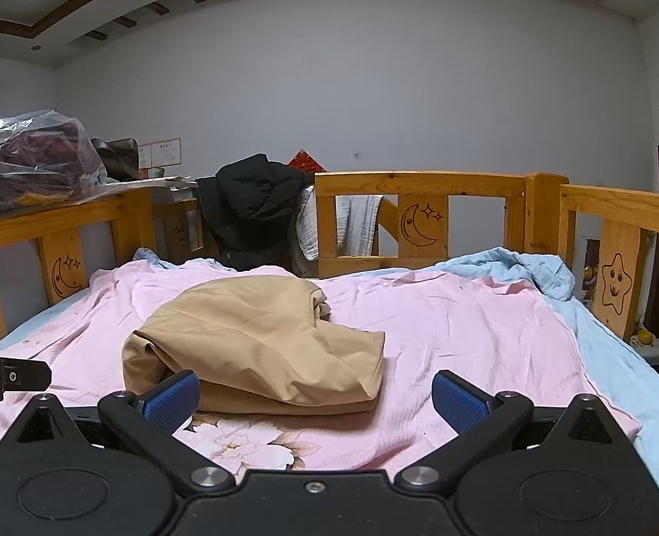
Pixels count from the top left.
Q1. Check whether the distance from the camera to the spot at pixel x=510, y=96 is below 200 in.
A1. yes

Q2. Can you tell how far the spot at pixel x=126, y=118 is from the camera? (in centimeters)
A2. 250.3 cm

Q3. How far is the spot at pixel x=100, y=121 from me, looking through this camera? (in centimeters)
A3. 253.9 cm

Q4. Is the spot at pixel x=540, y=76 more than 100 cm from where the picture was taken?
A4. yes

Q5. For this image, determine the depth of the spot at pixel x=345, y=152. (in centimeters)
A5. 235.4 cm

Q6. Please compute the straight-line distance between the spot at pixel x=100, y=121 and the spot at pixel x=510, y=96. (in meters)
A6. 3.319 m

